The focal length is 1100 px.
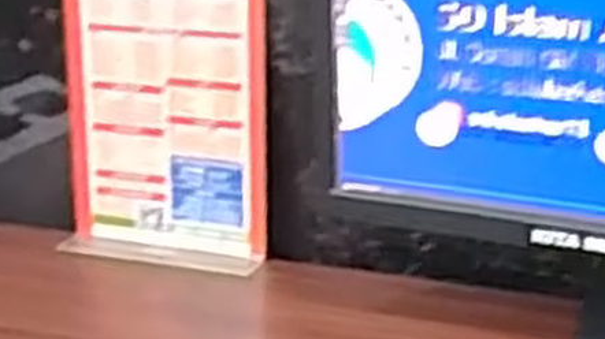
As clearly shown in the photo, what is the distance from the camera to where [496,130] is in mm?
598

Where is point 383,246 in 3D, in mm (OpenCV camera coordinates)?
(58, 55, 784)

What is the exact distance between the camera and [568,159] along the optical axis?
0.587 meters

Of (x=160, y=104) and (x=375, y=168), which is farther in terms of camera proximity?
(x=160, y=104)

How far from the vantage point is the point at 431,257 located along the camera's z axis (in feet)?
2.526

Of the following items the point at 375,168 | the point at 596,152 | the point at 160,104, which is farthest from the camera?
the point at 160,104

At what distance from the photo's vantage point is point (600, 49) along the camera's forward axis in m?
0.561

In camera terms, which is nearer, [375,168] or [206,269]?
[375,168]

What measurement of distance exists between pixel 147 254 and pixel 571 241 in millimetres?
332

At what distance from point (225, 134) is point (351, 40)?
176 millimetres

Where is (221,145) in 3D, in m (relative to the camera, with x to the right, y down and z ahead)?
(-0.057, -0.017, 0.763)

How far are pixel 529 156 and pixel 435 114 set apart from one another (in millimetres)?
56

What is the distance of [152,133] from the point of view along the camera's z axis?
0.781 metres

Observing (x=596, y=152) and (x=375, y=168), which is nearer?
(x=596, y=152)

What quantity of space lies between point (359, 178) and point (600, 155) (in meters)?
0.141

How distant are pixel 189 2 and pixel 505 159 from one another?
0.851 feet

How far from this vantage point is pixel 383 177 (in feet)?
2.087

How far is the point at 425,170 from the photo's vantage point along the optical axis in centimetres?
62.2

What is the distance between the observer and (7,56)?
81.3 cm

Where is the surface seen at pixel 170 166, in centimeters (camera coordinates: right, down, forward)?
(-9.4, -0.2, 78.2)

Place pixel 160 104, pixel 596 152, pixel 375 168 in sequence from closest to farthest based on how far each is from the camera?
pixel 596 152 → pixel 375 168 → pixel 160 104

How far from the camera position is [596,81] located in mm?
567

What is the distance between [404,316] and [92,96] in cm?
27.3
